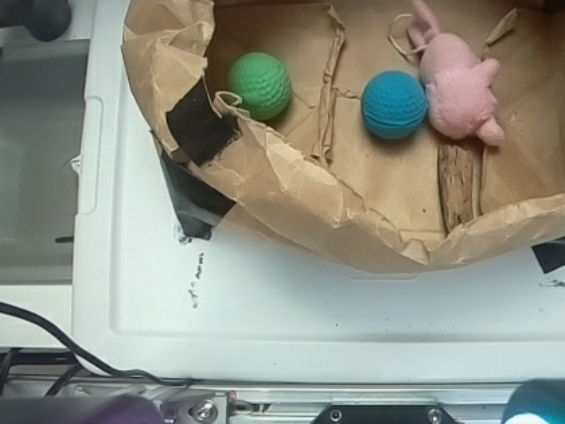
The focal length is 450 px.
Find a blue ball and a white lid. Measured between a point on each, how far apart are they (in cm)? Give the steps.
Blue ball: pixel (396, 107), depth ≈ 26.2 cm
White lid: pixel (385, 307), depth ≈ 28.3 cm
Difference in the image plane ≈ 12.1 cm
Depth difference = 28.3 - 26.2 = 2.1 cm
Total distance = √(difference in the image plane² + depth difference²) = √(12.1² + 2.1²) = 12.3 cm
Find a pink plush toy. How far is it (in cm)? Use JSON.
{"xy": [456, 86], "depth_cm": 26.2}
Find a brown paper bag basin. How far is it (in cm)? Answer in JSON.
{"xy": [357, 226], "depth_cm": 16.8}
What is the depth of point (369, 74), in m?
0.299
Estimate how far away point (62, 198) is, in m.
0.304
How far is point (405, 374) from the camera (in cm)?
28.0
